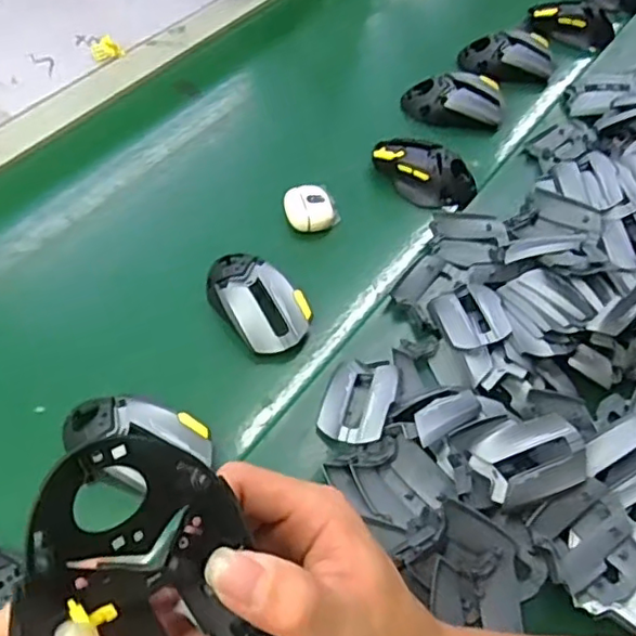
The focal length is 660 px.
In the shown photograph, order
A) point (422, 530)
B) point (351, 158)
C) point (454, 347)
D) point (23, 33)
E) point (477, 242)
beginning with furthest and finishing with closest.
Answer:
point (23, 33), point (351, 158), point (477, 242), point (454, 347), point (422, 530)

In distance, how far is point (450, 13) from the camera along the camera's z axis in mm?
1406

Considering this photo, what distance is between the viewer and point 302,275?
627 millimetres

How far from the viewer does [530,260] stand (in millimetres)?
580

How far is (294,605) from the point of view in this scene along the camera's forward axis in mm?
214

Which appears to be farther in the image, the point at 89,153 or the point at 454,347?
the point at 89,153

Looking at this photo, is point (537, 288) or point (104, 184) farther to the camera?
point (104, 184)

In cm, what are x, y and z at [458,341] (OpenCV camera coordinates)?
(11.8, 2.0, 54.9)

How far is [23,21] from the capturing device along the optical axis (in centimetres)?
82.6

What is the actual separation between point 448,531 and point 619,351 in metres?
0.22

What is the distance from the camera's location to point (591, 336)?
54.6 cm

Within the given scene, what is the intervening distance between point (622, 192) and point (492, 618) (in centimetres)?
42.7

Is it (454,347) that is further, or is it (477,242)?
(477,242)

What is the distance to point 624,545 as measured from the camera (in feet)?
1.54

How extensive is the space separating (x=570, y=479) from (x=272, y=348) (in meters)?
0.25

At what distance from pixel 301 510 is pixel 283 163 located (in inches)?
20.20

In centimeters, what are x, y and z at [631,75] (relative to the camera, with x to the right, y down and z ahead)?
(37.9, -29.4, 79.9)

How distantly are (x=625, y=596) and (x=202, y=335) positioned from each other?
1.293ft

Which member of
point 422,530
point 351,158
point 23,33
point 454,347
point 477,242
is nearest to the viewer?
point 422,530

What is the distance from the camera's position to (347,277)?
629mm

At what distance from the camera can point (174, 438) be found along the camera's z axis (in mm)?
489

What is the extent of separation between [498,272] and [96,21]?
0.60 metres

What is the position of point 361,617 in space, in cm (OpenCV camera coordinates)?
(1.6, 10.8, 23.6)
